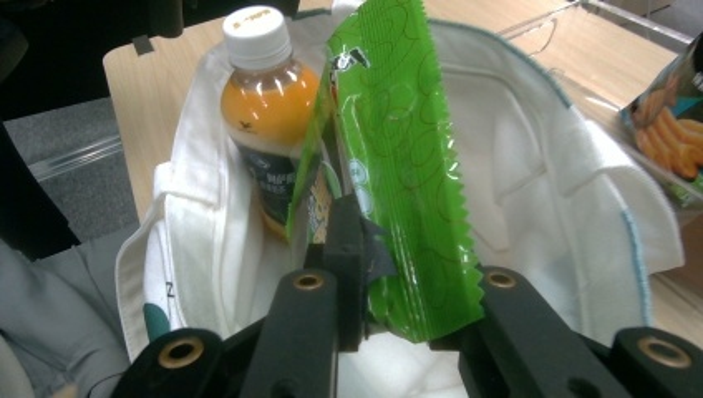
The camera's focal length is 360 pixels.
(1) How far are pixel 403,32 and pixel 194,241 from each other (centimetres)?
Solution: I get 14.6 centimetres.
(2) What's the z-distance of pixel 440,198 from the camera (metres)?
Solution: About 0.072 metres.
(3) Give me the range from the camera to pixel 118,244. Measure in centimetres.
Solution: Around 35.0 centimetres.
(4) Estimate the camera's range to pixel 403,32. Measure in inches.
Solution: Maybe 3.4 inches.
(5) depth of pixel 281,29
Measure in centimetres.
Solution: It's roughly 16.8 centimetres from the lens.
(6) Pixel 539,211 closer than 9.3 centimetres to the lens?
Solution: Nope
